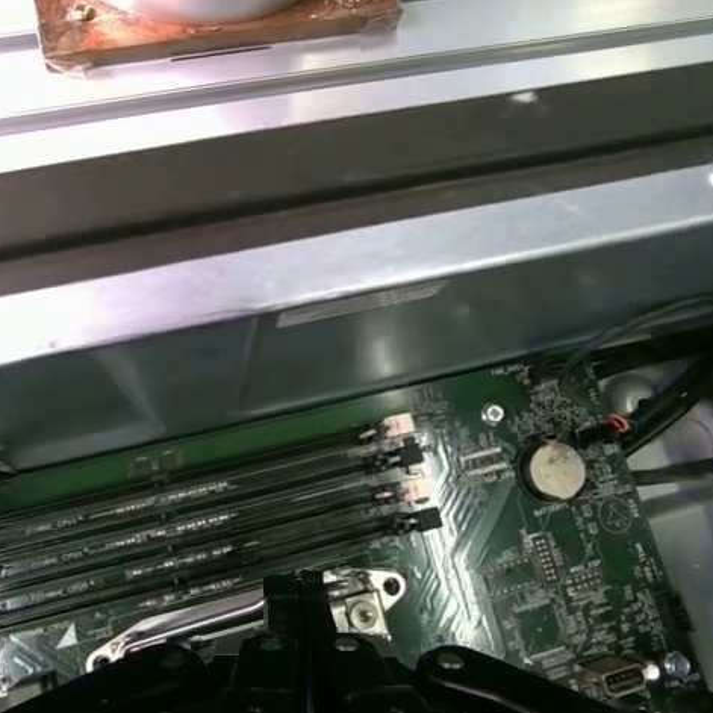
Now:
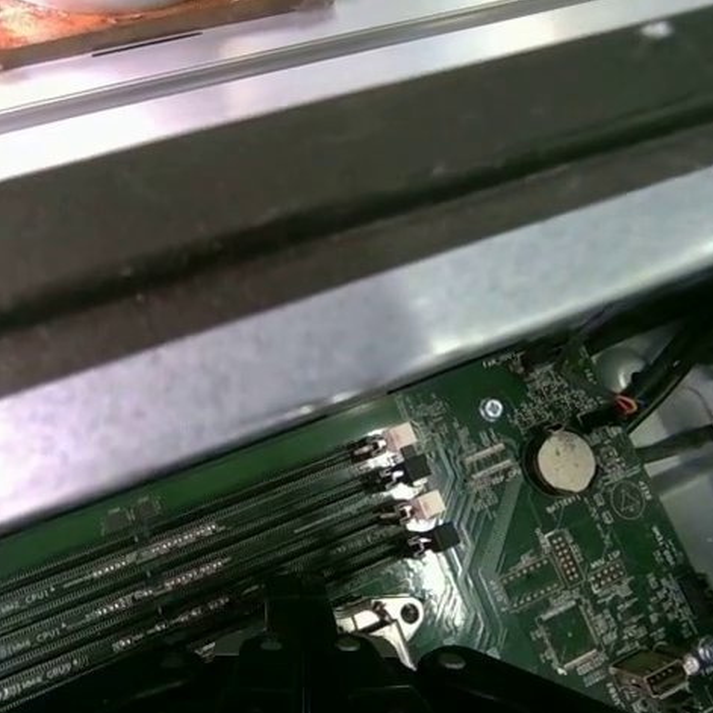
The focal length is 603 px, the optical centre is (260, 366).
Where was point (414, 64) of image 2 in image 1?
[465, 90]
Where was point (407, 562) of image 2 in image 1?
[395, 540]
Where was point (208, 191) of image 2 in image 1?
[199, 176]
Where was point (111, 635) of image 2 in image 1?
[125, 563]
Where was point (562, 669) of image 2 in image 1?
[528, 660]
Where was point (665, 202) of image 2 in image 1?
[511, 213]
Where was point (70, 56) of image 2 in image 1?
[151, 60]
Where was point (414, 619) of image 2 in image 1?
[394, 592]
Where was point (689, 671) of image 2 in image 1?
[648, 677]
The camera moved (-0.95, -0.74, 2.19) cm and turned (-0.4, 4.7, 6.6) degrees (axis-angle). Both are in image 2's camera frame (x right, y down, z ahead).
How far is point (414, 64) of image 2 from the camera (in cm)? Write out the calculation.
Match in image 1: (465, 90)
Lens distortion: small
Without the rotation = (465, 90) rotated by (0.4, -4.7, -6.6) degrees = (380, 72)
Disparity in x = 380 − 414 = -34 px
Pixels from centre = 380 − 260 = 120 px
Depth = (focal length × move right − pixels from centre × move ahead) ÷ disparity = (603 × (-0.95) − 120 × 2.19) ÷ (-34) = (-572.85 − 262.8) ÷ (-34) = -835.65 ÷ (-34) = 24.6 cm
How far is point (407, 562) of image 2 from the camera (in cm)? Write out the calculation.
Match in image 1: (395, 540)
Lens distortion: small
Without the rotation = (395, 540) rotated by (0.4, -4.7, -6.6) degrees = (362, 519)
Disparity in x = 362 − 407 = -45 px
Pixels from centre = 362 − 260 = 102 px
Depth = (focal length × move right − pixels from centre × move ahead) ÷ disparity = (603 × (-0.95) − 102 × 2.19) ÷ (-45) = (-572.85 − 223.38) ÷ (-45) = -796.23 ÷ (-45) = 17.7 cm
